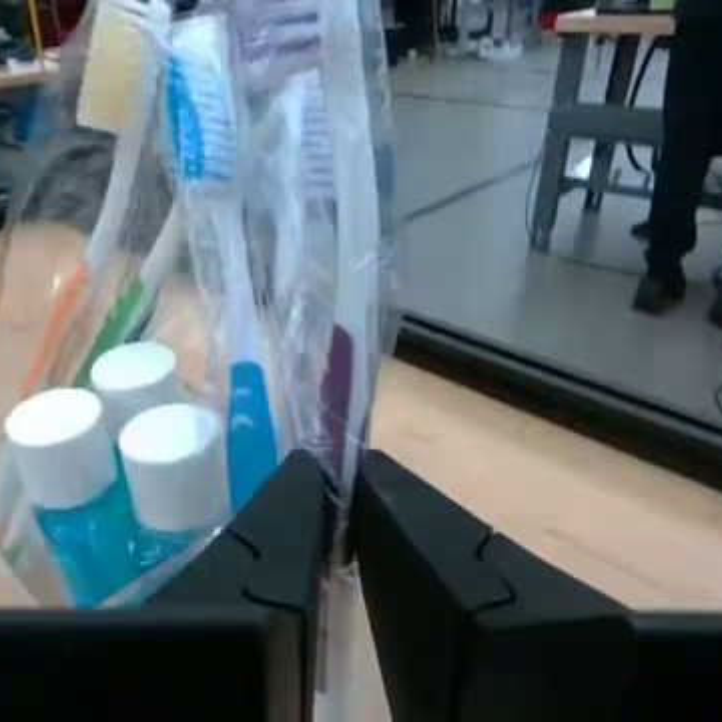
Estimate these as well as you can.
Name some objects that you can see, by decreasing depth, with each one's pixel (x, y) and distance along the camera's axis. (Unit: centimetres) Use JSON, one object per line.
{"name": "green toothbrush", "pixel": [135, 303], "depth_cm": 17.6}
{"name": "blue bottle white cap", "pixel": [131, 380], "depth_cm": 15.9}
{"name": "blue bottle white cap", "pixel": [63, 456], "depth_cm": 14.4}
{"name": "blue bottle white cap", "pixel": [171, 454], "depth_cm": 13.5}
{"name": "blue toothbrush", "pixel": [203, 119], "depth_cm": 12.6}

